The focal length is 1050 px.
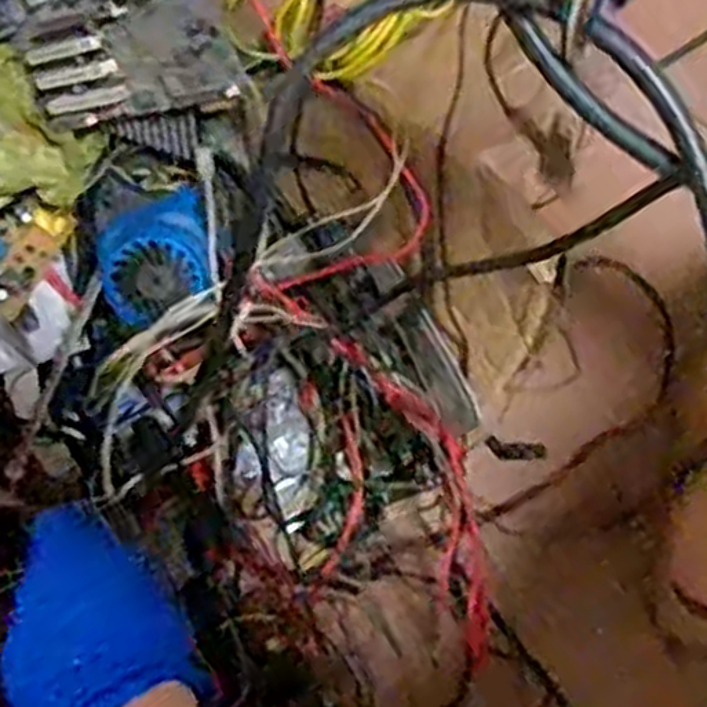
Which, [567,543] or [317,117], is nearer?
[317,117]

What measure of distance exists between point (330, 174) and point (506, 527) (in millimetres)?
321

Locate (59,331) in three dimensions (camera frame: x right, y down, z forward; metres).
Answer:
(-0.239, -0.018, 0.844)

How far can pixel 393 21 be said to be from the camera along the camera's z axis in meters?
0.73

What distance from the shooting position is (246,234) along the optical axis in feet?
2.65

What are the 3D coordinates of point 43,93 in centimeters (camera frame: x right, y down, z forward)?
(-23.7, -19.9, 78.1)

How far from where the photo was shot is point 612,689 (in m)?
0.85

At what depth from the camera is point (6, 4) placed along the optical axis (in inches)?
30.07

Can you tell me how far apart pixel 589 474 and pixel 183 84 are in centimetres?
45.3

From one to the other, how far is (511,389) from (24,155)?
469 millimetres

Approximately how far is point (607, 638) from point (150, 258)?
47.0 cm

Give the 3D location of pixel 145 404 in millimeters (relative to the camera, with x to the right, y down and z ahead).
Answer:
(-173, 42, 871)

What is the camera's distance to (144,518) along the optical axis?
83.8cm

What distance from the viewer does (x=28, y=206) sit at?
81.2cm

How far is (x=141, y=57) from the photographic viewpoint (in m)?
0.72

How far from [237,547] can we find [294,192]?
0.29 m

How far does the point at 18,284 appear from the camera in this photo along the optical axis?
32.23 inches

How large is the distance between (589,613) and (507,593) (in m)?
0.06

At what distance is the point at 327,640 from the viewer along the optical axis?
0.85m

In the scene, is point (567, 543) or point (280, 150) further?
point (567, 543)
